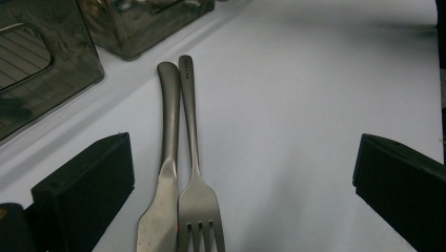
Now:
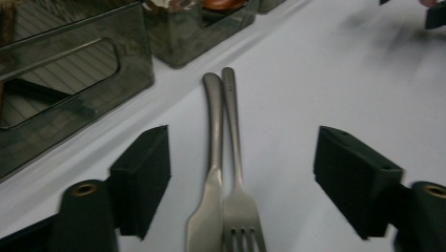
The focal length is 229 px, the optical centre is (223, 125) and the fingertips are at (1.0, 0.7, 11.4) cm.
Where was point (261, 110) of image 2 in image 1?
[221, 96]
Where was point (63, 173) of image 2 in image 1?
out of view
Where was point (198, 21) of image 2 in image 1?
[147, 7]
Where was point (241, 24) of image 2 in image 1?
[199, 10]
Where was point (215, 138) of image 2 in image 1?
[170, 128]
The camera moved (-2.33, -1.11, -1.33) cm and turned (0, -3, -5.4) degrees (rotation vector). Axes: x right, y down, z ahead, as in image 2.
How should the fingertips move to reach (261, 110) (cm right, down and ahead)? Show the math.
In image 1: (221, 96)
Lens distortion: small
Without the rotation = (221, 96) rotated by (0, 3, 5.4) degrees = (236, 96)
Disparity in x = 236 - 261 = -25 px
Pixels from centre = 236 - 223 = 13 px
Depth = (focal length * move right - pixels from centre * move ahead) / disparity = (229 * (-2.33) - 13 * (-1.33)) / (-25) = (-533.57 - (-17.29)) / (-25) = -516.28 / (-25) = 20.7 cm
Right of the camera = (x - centre x) * depth / focal length = (261 - 223) * 20.7 / 229 = 3.4 cm
Down from the camera = (y - centre y) * depth / focal length = (110 - 125) * 20.7 / 229 = -1.4 cm
From the fingertips = (right, down, depth) - fingertips = (3.4, -1.4, 20.7) - (1.0, 0.7, 11.4) = (2.4, -2.1, 9.3) cm
If I closed now, would that point be between the fingertips? no
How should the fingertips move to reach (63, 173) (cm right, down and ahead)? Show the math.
In image 1: out of view, so can't triangulate
Estimated depth ~ 15.6 cm
Right of the camera = (x - centre x) * depth / focal length = (63 - 223) * 15.6 / 229 = -10.9 cm
Down from the camera = (y - centre y) * depth / focal length = (173 - 125) * 15.6 / 229 = 3.3 cm
From the fingertips = (right, down, depth) - fingertips = (-10.9, 3.3, 15.6) - (1.0, 0.7, 11.4) = (-11.9, 2.6, 4.2) cm
If I closed now, would that point be between the fingertips? no
